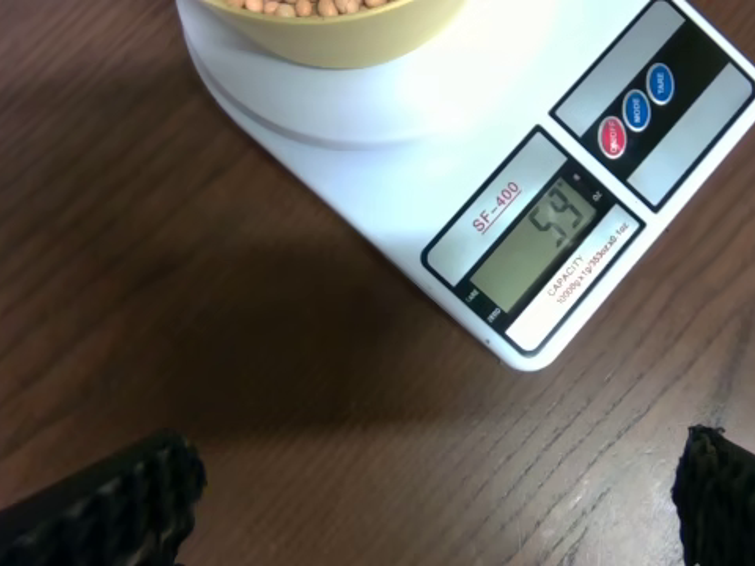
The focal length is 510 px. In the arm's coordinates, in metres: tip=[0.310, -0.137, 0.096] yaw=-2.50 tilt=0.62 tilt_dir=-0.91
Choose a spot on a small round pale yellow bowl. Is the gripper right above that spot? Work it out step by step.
Small round pale yellow bowl: at (356, 40)
Where the gripper would land: (443, 414)
Gap right in the image ≈ -0.024 m
Gap up in the image ≈ 0.109 m
Image right, in the arm's axes = (cos(yaw), sin(yaw)) = (cos(-2.50), sin(-2.50)) = (-0.801, -0.598)
Image up, in the arm's axes = (-sin(yaw), cos(yaw)) = (0.598, -0.801)
Move = gap right × image right + gap up × image up = -0.024 × (-0.801, -0.598) + 0.109 × (0.598, -0.801) = (0.084, -0.073) m
Target = tip + move = (0.310, -0.137) + (0.084, -0.073) = (0.394, -0.210) m
Length of the move = √(0.084² + (-0.073)²) = 0.111 m
Lined up (within 0.02 m)? 0.111 ≥ 0.02, so no
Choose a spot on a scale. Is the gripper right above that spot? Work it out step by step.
Scale: at (510, 151)
Where the gripper would land: (443, 414)
Gap right in the image ≈ 0.025 m
Gap up in the image ≈ 0.096 m
Image right, in the arm's axes = (cos(yaw), sin(yaw)) = (cos(-2.50), sin(-2.50)) = (-0.801, -0.598)
Image up, in the arm's axes = (-sin(yaw), cos(yaw)) = (0.598, -0.801)
Move = gap right × image right + gap up × image up = 0.025 × (-0.801, -0.598) + 0.096 × (0.598, -0.801) = (0.037, -0.092) m
Target = tip + move = (0.310, -0.137) + (0.037, -0.092) = (0.347, -0.229) m
Length of the move = √(0.037² + (-0.092)²) = 0.099 m
Lined up (within 0.02 m)? 0.099 ≥ 0.02, so no
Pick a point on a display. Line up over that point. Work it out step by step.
Display: at (549, 228)
Where the gripper would land: (443, 414)
Gap right in the image ≈ 0.039 m
Gap up in the image ≈ 0.068 m
Image right, in the arm's axes = (cos(yaw), sin(yaw)) = (cos(-2.50), sin(-2.50)) = (-0.801, -0.598)
Image up, in the arm's axes = (-sin(yaw), cos(yaw)) = (0.598, -0.801)
Move = gap right × image right + gap up × image up = 0.039 × (-0.801, -0.598) + 0.068 × (0.598, -0.801) = (0.009, -0.078) m
Target = tip + move = (0.310, -0.137) + (0.009, -0.078) = (0.319, -0.215) m
Length of the move = √(0.009² + (-0.078)²) = 0.079 m
Already lined up (within 0.02 m)? 0.079 ≥ 0.02, so no
